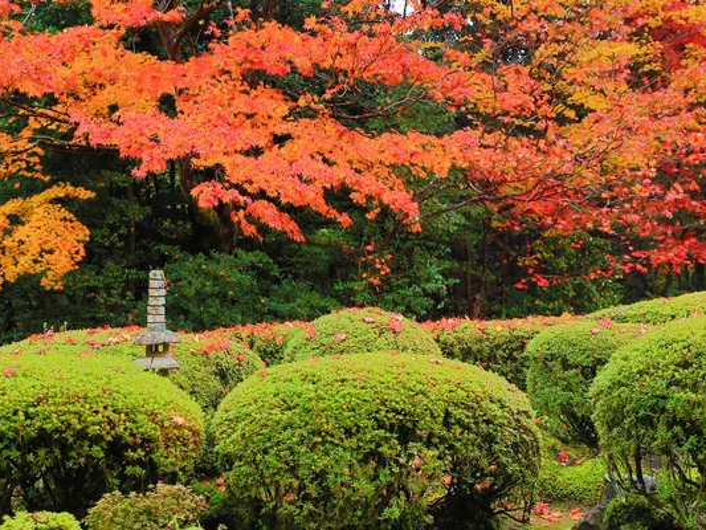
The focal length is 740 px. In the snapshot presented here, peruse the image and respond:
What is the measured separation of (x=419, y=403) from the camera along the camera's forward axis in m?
3.57

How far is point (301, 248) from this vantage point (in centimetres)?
1152

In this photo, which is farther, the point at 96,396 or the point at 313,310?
the point at 313,310

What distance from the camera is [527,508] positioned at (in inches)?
163

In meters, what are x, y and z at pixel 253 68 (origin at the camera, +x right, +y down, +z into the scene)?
(-1.29, -2.55, 9.60)

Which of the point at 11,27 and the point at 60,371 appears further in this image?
the point at 11,27

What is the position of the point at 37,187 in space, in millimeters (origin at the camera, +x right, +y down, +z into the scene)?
(-4405, -1082, 10355)

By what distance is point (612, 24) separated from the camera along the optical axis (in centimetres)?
1182

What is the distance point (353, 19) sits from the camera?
11.3 m

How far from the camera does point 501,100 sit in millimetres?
11432

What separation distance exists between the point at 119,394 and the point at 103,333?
2.22 m

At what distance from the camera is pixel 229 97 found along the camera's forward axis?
9436 mm

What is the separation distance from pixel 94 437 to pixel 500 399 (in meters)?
1.99

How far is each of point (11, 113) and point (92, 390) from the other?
798 cm

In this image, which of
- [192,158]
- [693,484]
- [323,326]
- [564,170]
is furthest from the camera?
[564,170]

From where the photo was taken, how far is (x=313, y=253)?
1152 centimetres

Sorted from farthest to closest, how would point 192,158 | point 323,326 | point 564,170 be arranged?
point 564,170, point 192,158, point 323,326

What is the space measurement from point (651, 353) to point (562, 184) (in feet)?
26.9

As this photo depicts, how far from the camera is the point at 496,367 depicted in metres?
7.36

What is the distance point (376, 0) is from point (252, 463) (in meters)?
8.26

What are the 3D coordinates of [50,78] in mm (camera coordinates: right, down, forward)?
(-3424, -2110, 8403)

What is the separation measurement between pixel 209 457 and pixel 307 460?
3.23ft

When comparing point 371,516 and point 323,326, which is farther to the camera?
point 323,326
